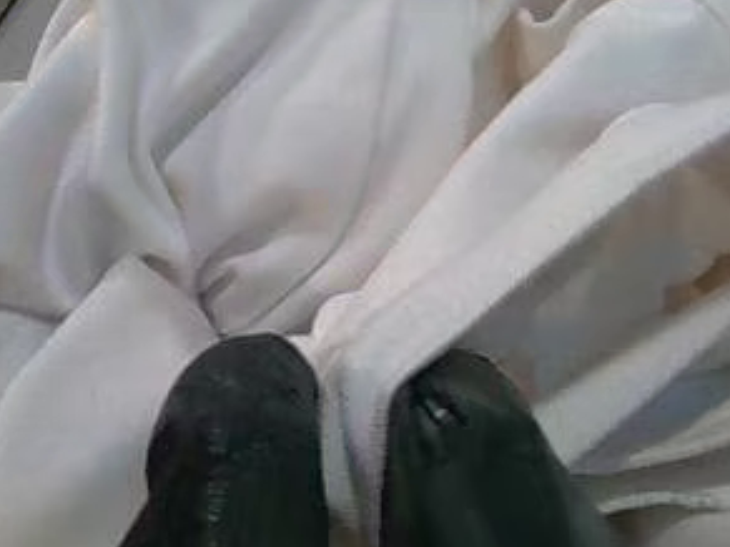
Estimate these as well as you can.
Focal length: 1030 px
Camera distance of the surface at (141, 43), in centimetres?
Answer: Its depth is about 14 cm.
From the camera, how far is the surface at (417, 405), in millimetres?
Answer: The depth is 81 mm.
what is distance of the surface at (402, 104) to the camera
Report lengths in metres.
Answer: It's 0.14 m away.
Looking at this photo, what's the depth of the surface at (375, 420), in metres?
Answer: Roughly 0.09 m.
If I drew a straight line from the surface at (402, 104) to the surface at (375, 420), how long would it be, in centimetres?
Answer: Around 7 cm.
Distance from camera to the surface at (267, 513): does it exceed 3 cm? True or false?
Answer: True.
